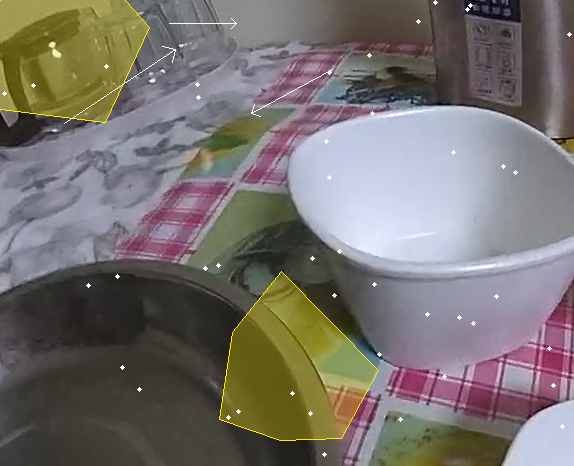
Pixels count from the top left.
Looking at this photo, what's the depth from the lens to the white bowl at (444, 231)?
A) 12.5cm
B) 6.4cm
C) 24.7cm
C
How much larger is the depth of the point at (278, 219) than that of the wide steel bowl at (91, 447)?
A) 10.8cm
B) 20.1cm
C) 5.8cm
A
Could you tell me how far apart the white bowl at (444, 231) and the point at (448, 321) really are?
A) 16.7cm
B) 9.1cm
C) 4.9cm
B
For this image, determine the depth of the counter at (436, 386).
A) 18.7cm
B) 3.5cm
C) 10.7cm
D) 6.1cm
A
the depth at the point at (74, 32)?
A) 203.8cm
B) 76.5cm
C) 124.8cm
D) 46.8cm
D
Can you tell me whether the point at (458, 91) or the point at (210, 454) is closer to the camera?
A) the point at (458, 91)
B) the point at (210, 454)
B
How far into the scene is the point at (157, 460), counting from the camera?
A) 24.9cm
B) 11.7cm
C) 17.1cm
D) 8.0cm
C
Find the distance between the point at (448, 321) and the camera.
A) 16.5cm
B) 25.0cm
A
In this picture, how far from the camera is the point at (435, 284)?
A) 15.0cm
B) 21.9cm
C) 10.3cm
A
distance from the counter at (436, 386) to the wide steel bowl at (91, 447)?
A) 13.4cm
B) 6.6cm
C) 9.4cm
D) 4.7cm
A
